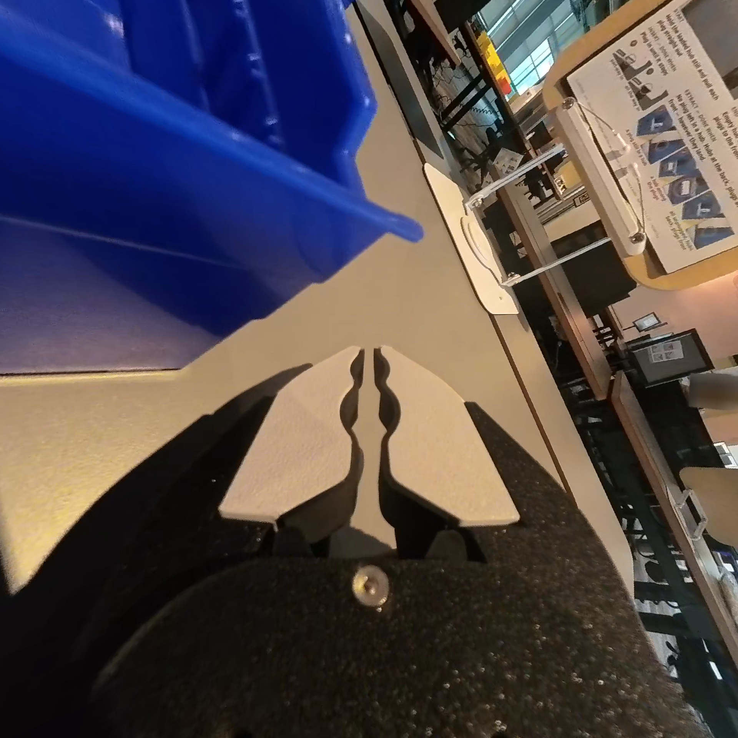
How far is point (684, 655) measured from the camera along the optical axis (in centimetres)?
168.3

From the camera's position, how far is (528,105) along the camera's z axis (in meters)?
3.234

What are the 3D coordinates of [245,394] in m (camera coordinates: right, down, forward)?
(-0.053, 0.011, 0.134)

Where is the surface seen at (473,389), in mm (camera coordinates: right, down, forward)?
(99, 20, 293)

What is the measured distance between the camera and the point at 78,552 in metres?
0.084

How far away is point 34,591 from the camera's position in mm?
77

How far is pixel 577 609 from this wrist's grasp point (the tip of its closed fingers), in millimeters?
111

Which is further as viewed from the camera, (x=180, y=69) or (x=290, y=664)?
(x=180, y=69)

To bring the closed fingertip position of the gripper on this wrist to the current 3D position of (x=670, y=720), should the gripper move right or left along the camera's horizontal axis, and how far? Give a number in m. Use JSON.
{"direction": "right", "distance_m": 0.039}

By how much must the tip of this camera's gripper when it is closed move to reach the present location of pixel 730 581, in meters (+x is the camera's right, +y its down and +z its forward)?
(1.758, 1.042, 1.361)

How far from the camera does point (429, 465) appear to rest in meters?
0.073

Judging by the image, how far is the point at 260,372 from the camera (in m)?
0.143

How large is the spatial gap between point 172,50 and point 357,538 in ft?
0.684

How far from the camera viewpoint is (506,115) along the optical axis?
11.380 feet

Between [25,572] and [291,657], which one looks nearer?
[291,657]

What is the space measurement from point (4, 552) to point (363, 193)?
0.123 m

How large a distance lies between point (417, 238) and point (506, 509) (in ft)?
0.200

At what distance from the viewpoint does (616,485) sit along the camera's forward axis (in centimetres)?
176.8

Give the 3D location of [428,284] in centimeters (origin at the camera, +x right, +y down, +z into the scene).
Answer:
(5.8, -8.3, 30.4)

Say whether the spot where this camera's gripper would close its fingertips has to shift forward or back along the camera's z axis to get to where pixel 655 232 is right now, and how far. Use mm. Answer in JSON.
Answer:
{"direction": "forward", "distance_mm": 226}

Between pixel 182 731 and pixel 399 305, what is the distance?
9.38 inches

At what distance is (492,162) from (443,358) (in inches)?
176.51

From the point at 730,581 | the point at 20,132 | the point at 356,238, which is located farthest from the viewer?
the point at 730,581

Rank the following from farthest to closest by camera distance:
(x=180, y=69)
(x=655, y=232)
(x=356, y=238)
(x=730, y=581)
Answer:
(x=730, y=581), (x=655, y=232), (x=180, y=69), (x=356, y=238)

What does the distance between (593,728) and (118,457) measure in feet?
0.403

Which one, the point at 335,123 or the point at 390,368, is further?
the point at 390,368

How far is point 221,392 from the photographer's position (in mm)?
127
